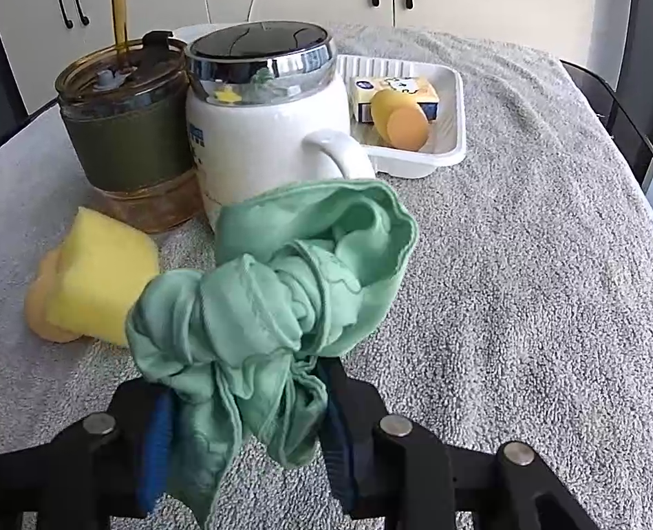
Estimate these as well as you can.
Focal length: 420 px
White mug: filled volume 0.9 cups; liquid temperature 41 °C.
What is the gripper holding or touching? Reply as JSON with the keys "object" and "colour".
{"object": "bunched cloth", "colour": "green"}

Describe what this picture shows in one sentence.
A black gripper is at a bunched green cloth above a grey towel-like surface, with a white mug, a glass jar, a yellow sponge-like block and a white tray holding a small box nearby.

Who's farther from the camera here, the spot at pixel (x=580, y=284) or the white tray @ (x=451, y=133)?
The white tray @ (x=451, y=133), it's more distant.

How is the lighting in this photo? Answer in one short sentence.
The scene is evenly lit and bright enough to see the objects clearly.

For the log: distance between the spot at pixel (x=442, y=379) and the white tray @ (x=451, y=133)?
approx 19.4 centimetres

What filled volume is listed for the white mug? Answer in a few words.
0.9 cups

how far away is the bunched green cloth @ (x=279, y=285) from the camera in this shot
It's 8.4 centimetres away.

